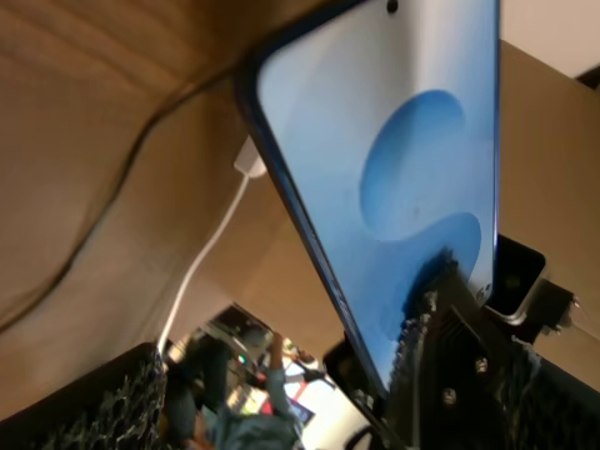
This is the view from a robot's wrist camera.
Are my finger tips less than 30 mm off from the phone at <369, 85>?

No

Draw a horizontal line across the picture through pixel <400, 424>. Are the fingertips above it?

Yes

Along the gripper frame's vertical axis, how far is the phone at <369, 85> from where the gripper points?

Up 61 mm

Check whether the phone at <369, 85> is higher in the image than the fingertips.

Yes

